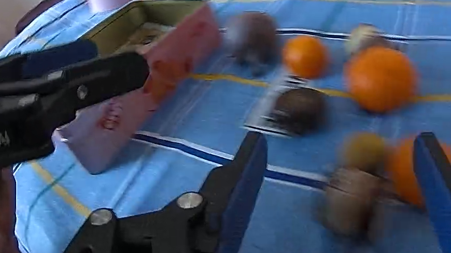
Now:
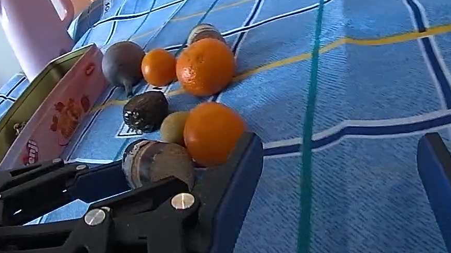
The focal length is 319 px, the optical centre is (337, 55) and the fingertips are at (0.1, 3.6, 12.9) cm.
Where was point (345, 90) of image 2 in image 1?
out of view
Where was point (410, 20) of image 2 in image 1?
out of view
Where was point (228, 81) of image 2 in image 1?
[407, 103]
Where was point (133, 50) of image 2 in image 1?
[272, 26]
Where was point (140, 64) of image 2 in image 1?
[278, 45]
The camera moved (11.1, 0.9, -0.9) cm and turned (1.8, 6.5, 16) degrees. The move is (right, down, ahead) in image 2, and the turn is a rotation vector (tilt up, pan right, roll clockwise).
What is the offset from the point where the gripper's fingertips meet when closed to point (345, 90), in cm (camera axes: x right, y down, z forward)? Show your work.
Same point in image 1: out of view, so can't triangulate
Depth ≈ 18.2 cm
Right of the camera = (x - centre x) × depth / focal length = (345 - 337) × 18.2 / 319 = 0.5 cm
Down from the camera = (y - centre y) × depth / focal length = (90 - 55) × 18.2 / 319 = 2.0 cm
From the fingertips = (right, down, depth) - fingertips = (0.5, 2.0, 18.2) - (0.1, 3.6, 12.9) = (0.4, -1.6, 5.3) cm
If I closed now, would that point be between the fingertips? no
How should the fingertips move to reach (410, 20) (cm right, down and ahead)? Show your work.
Same point in image 1: out of view, so can't triangulate
Depth ≈ 22.5 cm
Right of the camera = (x - centre x) × depth / focal length = (410 - 337) × 22.5 / 319 = 5.1 cm
Down from the camera = (y - centre y) × depth / focal length = (20 - 55) × 22.5 / 319 = -2.5 cm
From the fingertips = (right, down, depth) - fingertips = (5.1, -2.5, 22.5) - (0.1, 3.6, 12.9) = (5.0, -6.1, 9.6) cm
If I closed now, would that point be between the fingertips? no
